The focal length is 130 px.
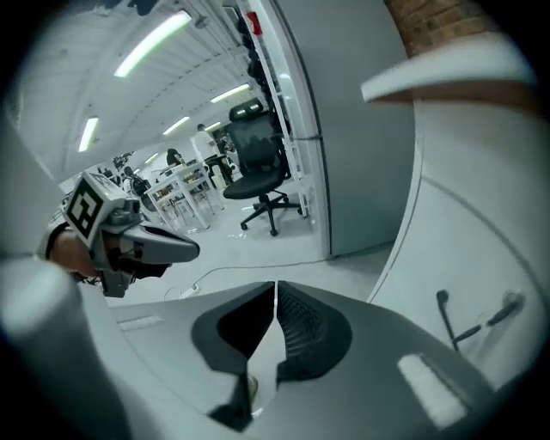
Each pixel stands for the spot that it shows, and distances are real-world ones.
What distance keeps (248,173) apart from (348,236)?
3.610ft

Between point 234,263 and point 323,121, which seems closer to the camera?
point 323,121

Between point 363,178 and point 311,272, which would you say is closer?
point 363,178

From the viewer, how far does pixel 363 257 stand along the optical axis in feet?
2.204

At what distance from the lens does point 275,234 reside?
108.4cm

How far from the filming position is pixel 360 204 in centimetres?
53.2

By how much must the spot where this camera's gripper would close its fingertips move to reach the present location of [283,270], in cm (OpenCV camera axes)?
(5.3, 27.4, 68.6)

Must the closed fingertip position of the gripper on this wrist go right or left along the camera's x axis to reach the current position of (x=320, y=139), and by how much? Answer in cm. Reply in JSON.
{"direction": "right", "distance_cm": 16.3}

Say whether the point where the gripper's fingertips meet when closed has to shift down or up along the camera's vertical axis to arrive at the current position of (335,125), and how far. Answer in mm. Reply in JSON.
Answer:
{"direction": "up", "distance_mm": 377}

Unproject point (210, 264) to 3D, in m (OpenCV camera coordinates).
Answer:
(-0.564, 0.395, 1.026)

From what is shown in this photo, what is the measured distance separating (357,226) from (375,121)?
0.478m

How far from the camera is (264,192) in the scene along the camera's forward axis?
3.004ft

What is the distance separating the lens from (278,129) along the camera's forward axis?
3.328 feet

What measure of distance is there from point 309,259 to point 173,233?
2.514 feet

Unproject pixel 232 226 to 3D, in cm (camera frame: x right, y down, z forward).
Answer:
(-50.2, 8.7, 145.1)

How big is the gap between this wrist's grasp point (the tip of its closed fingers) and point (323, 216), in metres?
0.521

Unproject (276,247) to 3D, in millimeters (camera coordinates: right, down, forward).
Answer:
(2, 217, 983)

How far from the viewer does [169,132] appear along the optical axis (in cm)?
315.8

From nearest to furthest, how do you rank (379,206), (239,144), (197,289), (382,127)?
(382,127) → (379,206) → (197,289) → (239,144)

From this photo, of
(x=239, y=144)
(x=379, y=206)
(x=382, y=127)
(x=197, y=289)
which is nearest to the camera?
(x=382, y=127)

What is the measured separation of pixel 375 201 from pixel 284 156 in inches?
32.50

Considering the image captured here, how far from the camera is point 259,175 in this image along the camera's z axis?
1.096 metres

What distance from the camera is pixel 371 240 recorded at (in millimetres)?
646

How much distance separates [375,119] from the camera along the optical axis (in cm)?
33.3

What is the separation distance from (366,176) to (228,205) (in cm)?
197.9

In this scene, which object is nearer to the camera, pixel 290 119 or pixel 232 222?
pixel 290 119

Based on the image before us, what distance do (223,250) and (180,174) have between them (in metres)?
1.005
